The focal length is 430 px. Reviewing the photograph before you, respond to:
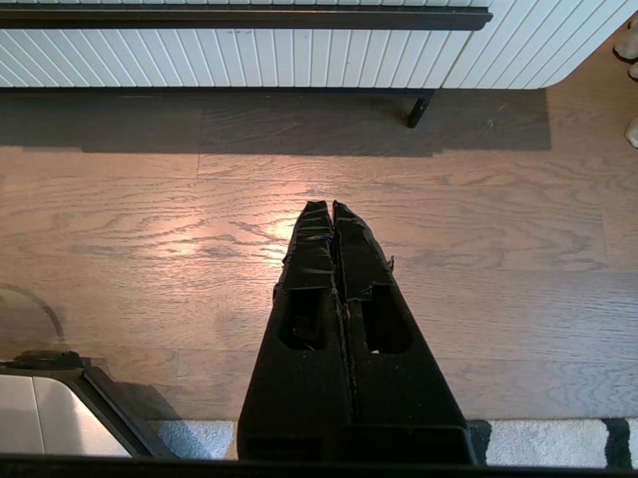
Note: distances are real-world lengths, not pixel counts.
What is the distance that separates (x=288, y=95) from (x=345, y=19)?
281 mm

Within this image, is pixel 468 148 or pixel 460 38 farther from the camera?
pixel 468 148

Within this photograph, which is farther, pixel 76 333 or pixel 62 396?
pixel 76 333

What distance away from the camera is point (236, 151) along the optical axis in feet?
2.197

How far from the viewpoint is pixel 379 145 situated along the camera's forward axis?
0.681 meters

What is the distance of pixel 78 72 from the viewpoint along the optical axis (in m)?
0.521

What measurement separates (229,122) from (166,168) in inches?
4.93

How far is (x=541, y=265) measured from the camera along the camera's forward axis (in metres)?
0.650

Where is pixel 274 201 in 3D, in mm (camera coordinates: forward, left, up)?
(655, 71, 58)

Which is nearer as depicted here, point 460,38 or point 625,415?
point 460,38

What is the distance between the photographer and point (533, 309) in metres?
0.636

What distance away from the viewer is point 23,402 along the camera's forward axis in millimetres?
349

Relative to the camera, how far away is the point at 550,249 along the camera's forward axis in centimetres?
65.6

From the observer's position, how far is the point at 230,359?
0.604m

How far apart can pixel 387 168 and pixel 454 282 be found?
0.654 ft

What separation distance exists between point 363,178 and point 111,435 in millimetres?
479

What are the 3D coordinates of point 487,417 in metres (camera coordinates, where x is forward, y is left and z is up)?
(0.599, -0.229, -0.246)

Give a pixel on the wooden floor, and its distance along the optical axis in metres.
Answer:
(460,219), 0.661 metres
